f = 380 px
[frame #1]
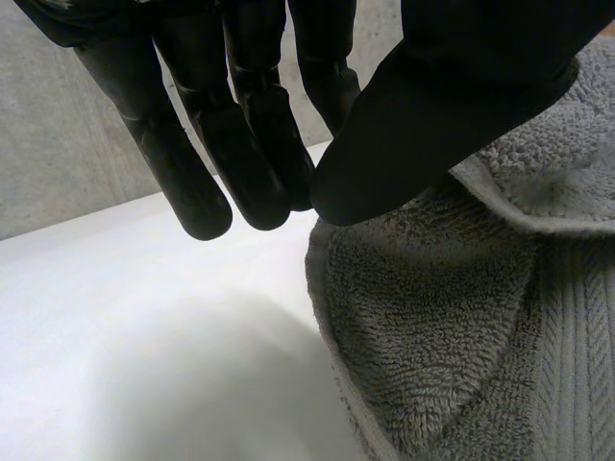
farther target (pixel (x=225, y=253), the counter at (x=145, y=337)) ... pixel (x=225, y=253)
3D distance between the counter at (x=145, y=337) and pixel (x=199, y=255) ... 4 inches
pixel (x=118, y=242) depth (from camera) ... 16 inches
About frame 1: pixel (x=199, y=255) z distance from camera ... 13 inches
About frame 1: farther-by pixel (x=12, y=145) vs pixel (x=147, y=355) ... 13 inches
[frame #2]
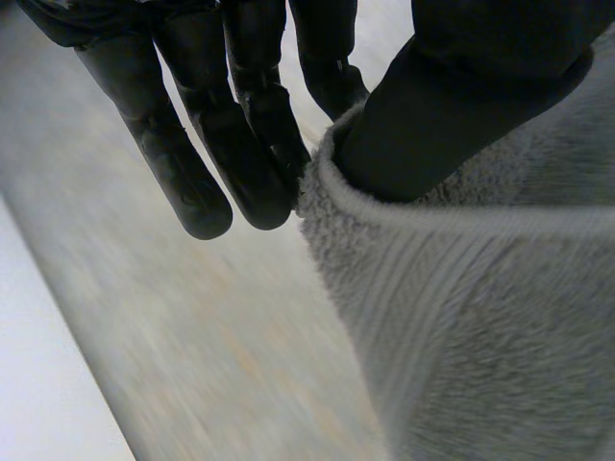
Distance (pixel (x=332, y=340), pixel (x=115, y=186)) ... 22 inches
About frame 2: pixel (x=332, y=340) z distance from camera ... 23 inches
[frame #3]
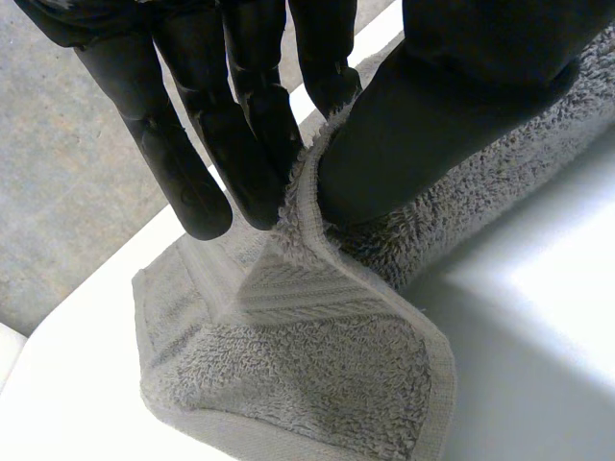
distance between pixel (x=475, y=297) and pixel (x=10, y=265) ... 27 inches
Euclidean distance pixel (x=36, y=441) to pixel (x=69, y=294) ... 15 inches
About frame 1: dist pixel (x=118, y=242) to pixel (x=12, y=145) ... 11 inches
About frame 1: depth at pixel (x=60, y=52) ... 21 inches
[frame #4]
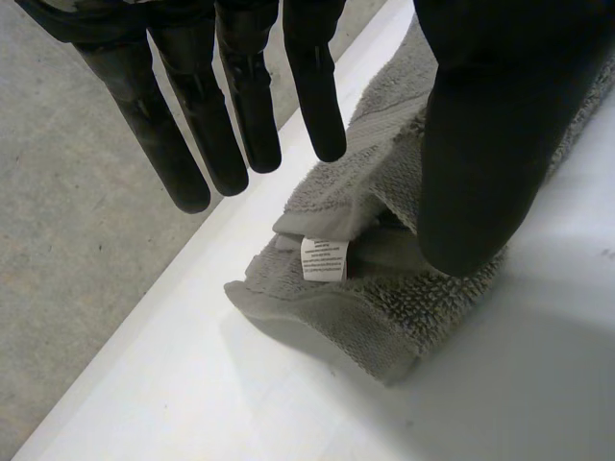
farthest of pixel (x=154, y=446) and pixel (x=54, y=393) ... pixel (x=54, y=393)
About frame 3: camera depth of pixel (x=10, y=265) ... 23 inches
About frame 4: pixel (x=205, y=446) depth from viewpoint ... 8 inches
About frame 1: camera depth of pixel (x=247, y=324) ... 9 inches
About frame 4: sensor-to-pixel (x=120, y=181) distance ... 23 inches
